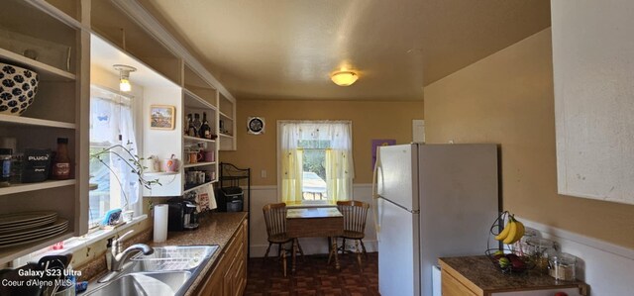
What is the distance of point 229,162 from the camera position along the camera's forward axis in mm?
4047

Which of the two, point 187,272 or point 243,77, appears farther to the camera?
point 243,77

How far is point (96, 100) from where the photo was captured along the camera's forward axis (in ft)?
5.54

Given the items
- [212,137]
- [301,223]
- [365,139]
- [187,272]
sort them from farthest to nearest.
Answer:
[365,139] > [301,223] > [212,137] > [187,272]

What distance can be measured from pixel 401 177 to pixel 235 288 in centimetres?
165

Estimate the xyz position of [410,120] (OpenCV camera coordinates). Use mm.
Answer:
(1426, -423, 4359)

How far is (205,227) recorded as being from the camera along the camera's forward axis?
2.48m

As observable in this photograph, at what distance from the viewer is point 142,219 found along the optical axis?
205cm

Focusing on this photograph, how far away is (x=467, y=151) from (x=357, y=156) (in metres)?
2.20

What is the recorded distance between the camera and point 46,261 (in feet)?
3.52

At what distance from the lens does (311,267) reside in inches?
142

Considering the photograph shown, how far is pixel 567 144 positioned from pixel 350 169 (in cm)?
329

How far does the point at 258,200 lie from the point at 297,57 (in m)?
2.44

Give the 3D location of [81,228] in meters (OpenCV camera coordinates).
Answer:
(-0.84, 0.29, 1.02)

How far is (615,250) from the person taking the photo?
4.57 feet

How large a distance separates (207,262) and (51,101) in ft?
3.60

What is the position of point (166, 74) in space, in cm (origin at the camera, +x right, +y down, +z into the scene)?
(-102, -50, 194)

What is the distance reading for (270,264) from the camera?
3.73 m

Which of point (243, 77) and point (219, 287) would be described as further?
point (243, 77)

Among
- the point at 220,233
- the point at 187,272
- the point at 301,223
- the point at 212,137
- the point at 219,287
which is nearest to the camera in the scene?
the point at 187,272

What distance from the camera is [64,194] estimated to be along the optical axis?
3.33 ft

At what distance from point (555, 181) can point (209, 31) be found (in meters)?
2.27
